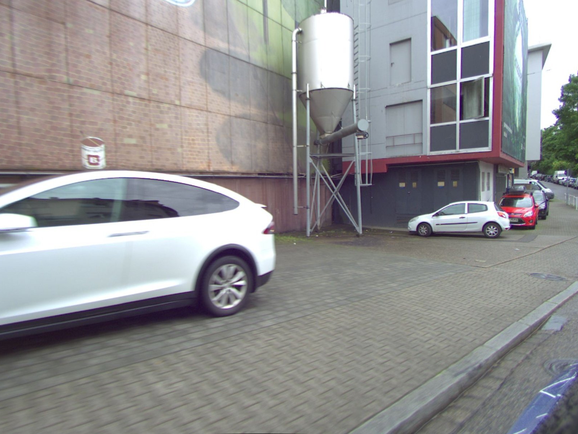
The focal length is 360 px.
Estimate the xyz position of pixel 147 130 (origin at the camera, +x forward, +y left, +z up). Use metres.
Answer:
(11.40, 4.63, 2.71)

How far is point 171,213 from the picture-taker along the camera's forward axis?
151 inches

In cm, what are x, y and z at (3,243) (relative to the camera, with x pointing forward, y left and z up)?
(279, 234, -21)

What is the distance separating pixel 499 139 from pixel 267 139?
394 inches

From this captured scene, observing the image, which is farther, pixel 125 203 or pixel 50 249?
pixel 125 203

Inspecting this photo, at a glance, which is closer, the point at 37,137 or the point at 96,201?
the point at 96,201

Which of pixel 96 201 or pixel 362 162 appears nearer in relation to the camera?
pixel 96 201

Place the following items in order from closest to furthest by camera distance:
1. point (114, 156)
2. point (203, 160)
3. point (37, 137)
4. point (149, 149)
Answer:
point (37, 137)
point (114, 156)
point (149, 149)
point (203, 160)

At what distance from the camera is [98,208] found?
3298 mm

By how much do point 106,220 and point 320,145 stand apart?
49.5ft

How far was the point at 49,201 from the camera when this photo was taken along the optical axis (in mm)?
3009

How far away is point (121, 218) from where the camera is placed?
11.6ft

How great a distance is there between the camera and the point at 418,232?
17332mm

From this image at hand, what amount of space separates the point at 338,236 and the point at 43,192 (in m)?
13.9

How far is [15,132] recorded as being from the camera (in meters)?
8.39

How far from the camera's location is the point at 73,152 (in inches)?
375

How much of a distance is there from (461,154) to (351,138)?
5526 millimetres

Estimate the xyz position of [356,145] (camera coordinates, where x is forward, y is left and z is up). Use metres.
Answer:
(19.68, -3.61, 3.74)

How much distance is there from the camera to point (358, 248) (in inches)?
454

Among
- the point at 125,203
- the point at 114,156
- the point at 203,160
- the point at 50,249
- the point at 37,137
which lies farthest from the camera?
the point at 203,160

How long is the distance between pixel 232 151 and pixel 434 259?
8.70m

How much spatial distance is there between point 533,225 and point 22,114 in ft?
70.4

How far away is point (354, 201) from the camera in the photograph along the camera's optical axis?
21218 millimetres
